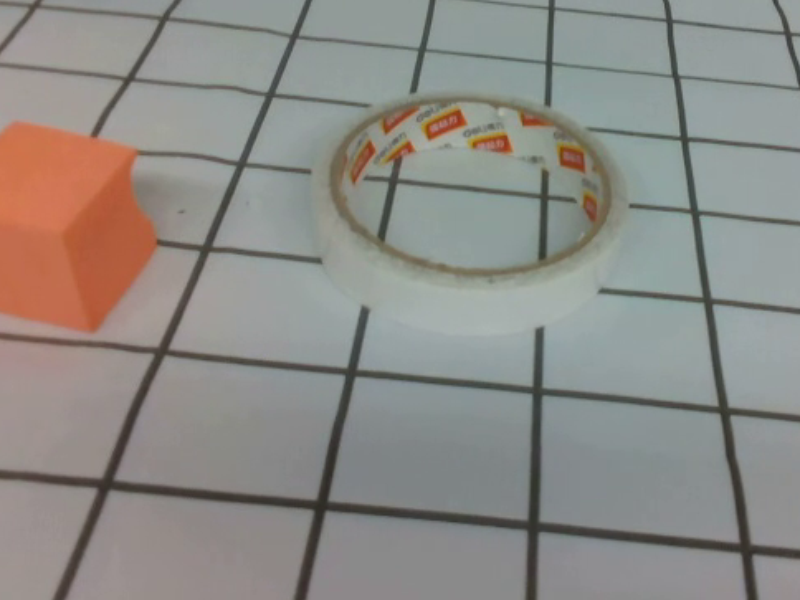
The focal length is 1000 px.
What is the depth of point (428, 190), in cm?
31.5
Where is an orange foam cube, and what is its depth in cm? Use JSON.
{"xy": [53, 227], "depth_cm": 23.7}
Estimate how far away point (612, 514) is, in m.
0.233
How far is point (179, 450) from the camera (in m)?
0.236
